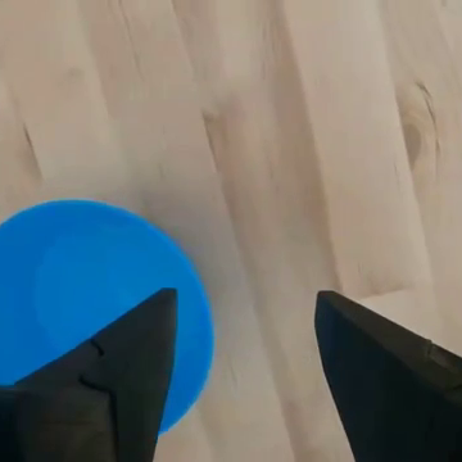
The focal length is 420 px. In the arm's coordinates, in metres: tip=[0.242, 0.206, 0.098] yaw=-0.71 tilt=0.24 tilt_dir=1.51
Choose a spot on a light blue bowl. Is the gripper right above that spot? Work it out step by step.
Light blue bowl: pixel (72, 302)
Going straight down, the gripper lands at: (268, 231)
Error right in the picture ≈ -0.110 m
Error up in the picture ≈ -0.043 m
Picture right, in the arm's axes = (cos(yaw), sin(yaw)) = (cos(-0.71), sin(-0.71)) = (0.758, -0.652)
Picture up, in the arm's axes = (-sin(yaw), cos(yaw)) = (0.652, 0.758)
Move = error right × picture right + error up × picture up = -0.110 × (0.758, -0.652) + (-0.043) × (0.652, 0.758) = (-0.111, 0.039) m
Goal = tip + move = (0.242, 0.206) + (-0.111, 0.039) = (0.131, 0.245) m
Length of the move = √((-0.111)² + 0.039²) = 0.118 m
Lined up (within 0.02 m)? 0.118 ≥ 0.02, so no
